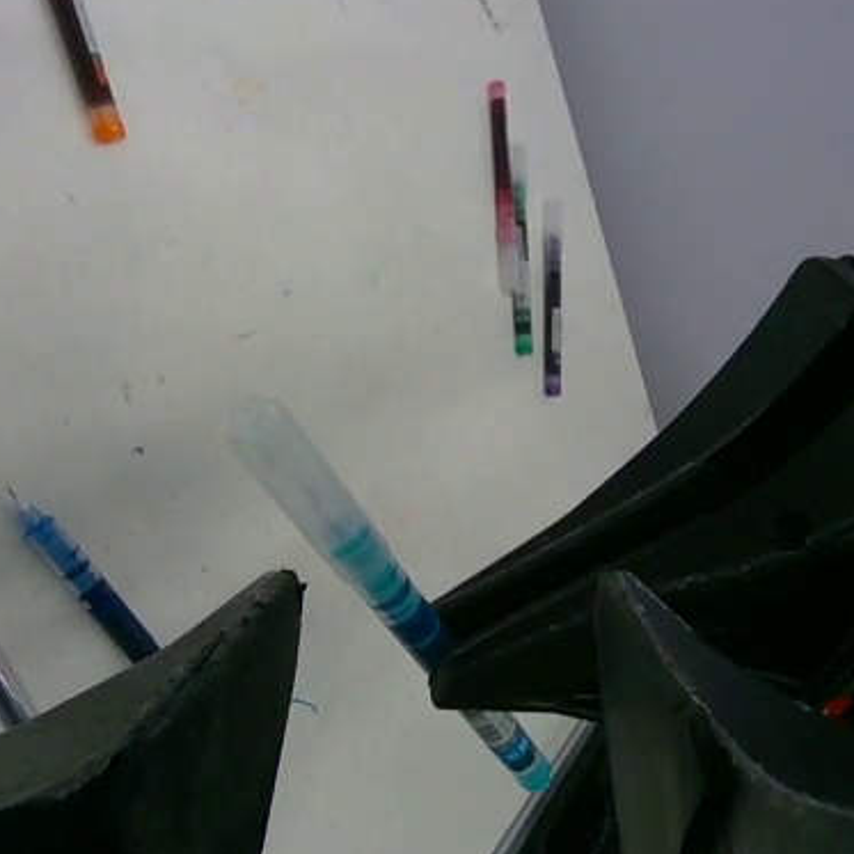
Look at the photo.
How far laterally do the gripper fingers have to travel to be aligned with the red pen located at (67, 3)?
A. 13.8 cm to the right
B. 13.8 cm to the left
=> B.
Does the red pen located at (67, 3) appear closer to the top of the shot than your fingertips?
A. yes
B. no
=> A.
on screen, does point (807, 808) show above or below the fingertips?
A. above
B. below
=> B.
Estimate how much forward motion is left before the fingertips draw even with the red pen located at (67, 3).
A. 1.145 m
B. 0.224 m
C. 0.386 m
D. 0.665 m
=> B.
